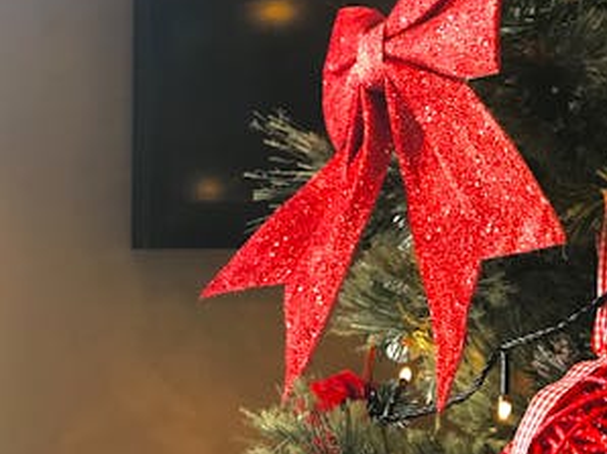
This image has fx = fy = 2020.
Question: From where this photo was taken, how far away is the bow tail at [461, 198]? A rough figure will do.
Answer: 67cm

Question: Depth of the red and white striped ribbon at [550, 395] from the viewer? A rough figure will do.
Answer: 65cm

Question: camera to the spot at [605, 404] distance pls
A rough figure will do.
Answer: 63cm

